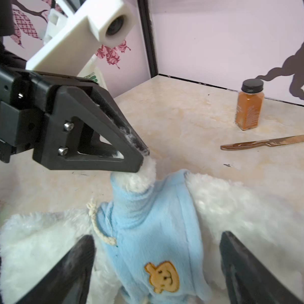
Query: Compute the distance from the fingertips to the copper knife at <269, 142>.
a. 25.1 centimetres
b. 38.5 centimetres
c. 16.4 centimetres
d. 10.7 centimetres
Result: b
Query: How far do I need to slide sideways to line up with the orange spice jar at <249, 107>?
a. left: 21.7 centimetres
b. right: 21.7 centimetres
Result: b
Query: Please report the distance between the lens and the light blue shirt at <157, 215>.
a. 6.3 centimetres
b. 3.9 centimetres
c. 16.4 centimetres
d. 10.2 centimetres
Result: c
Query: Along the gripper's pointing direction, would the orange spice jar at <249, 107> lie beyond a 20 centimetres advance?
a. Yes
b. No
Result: a
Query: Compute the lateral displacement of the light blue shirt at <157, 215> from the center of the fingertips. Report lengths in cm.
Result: Right: 0.3 centimetres
